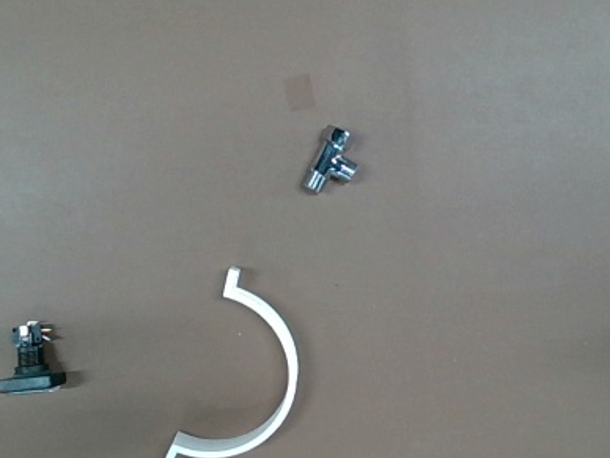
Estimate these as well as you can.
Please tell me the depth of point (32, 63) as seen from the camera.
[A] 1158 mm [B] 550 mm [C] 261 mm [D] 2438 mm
[B]
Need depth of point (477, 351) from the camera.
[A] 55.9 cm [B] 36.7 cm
[A]
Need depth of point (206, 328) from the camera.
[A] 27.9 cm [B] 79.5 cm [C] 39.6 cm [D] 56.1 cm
[D]
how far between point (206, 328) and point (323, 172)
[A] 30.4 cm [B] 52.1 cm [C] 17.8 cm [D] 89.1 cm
[C]
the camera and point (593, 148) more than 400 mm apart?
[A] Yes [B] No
[A]
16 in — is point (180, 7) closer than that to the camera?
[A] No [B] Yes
[A]
